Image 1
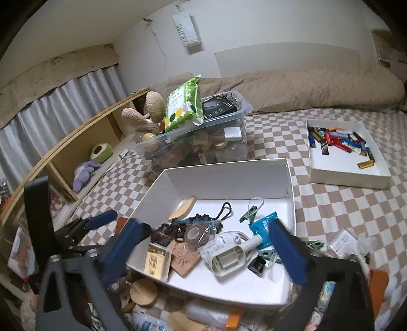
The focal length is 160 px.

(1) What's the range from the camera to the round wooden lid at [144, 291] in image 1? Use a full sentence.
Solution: The distance between the camera and the round wooden lid at [144, 291] in image 1 comes out to 245 millimetres.
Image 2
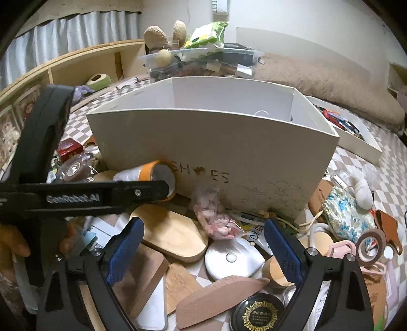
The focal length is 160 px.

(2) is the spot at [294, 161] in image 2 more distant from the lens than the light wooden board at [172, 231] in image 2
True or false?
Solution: False
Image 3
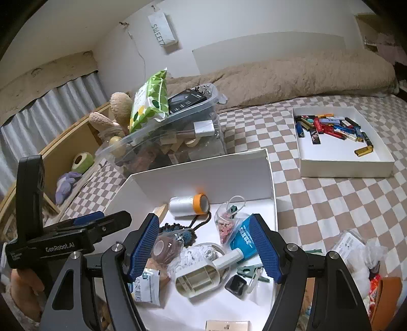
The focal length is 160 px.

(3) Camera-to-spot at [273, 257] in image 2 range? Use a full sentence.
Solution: The range from the camera to the spot at [273, 257] in image 2 is 123 millimetres.
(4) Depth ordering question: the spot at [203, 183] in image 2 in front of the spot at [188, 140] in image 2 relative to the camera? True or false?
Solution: False
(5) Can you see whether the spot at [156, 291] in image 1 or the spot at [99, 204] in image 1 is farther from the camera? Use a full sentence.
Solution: Between the spot at [156, 291] in image 1 and the spot at [99, 204] in image 1, the object deeper in the scene is the spot at [99, 204] in image 1.
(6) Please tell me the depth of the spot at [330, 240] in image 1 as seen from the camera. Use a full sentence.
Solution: Looking through the camera, the spot at [330, 240] in image 1 is about 220 millimetres away.
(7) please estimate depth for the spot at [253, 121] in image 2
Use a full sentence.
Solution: The z-distance from the camera to the spot at [253, 121] in image 2 is 109 millimetres.
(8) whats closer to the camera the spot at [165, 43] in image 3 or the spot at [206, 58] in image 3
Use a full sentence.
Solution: The spot at [165, 43] in image 3 and the spot at [206, 58] in image 3 differ in depth, and the closer of them is the spot at [165, 43] in image 3.
